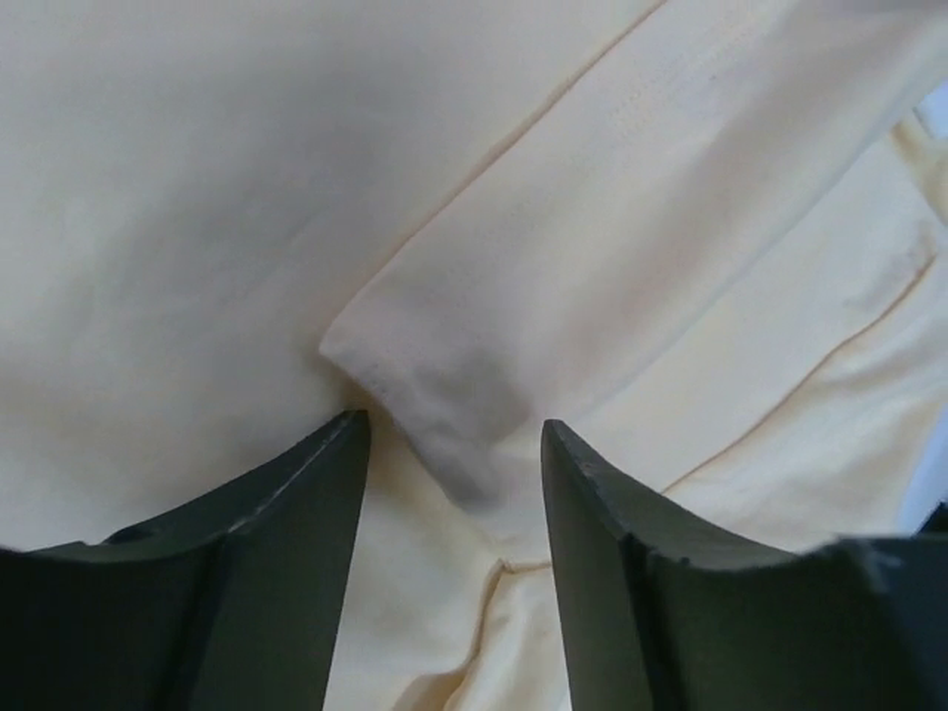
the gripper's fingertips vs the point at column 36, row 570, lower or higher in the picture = higher
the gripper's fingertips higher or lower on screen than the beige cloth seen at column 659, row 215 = lower
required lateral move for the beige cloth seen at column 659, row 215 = right
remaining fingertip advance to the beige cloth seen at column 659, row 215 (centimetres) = 6
